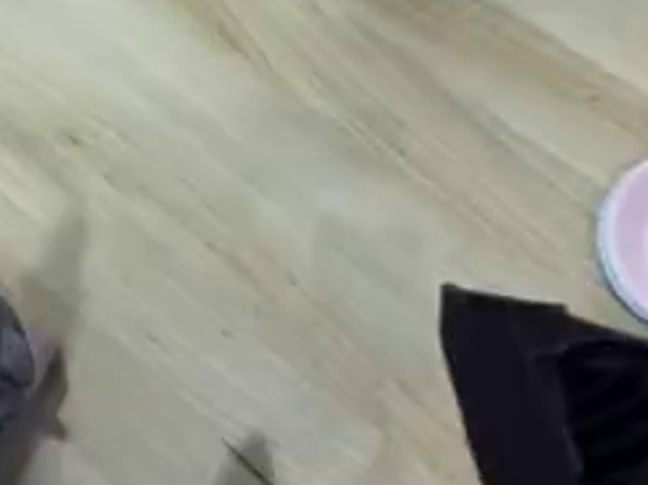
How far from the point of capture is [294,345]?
0.409 m

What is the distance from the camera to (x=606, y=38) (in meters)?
0.444

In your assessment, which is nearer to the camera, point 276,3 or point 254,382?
point 254,382

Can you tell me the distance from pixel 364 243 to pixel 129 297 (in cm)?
10.4

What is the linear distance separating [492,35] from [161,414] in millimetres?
223

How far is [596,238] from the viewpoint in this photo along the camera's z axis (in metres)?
0.415

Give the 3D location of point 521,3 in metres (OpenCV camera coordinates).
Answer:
(0.088, -0.108, 0.453)

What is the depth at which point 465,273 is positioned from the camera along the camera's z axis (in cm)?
41.4

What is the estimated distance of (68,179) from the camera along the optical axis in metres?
0.441

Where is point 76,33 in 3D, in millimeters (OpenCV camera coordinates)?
(-121, -103, 466)

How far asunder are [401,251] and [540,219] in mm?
58

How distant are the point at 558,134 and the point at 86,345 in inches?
8.74

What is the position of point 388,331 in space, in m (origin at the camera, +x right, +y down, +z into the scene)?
(0.025, 0.037, 0.408)

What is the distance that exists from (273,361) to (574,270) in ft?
0.420

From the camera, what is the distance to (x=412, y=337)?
0.407 m

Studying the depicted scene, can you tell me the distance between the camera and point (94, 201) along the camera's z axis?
0.436 meters

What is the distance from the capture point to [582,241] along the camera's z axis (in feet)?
1.363

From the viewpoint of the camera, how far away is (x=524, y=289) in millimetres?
410

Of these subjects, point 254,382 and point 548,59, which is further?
point 548,59

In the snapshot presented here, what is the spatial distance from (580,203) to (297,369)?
0.136 m
